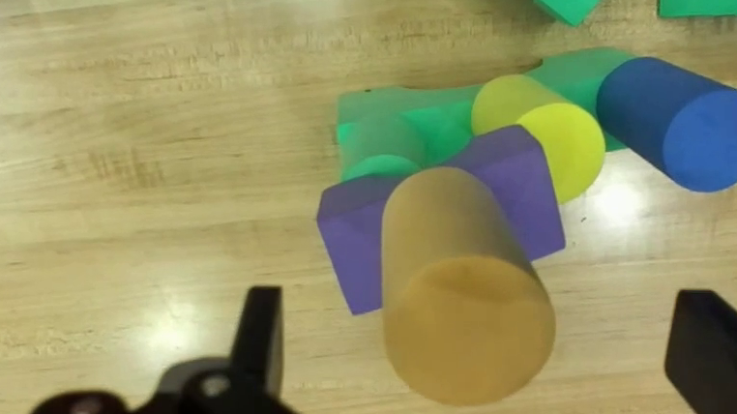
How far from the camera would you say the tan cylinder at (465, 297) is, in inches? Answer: 6 in from the camera.
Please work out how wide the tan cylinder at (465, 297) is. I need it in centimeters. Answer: I'd say 4 cm.
